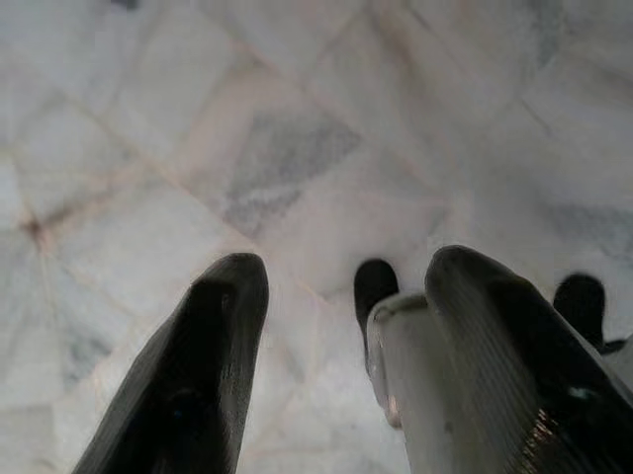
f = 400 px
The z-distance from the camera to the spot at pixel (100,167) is 70.1cm.
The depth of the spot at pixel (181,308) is 7.1cm.
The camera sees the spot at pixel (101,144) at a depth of 70.2cm.
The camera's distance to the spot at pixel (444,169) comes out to 64.9cm.
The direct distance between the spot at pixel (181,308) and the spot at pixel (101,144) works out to 74.6cm.
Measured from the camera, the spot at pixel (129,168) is 69.5cm away.
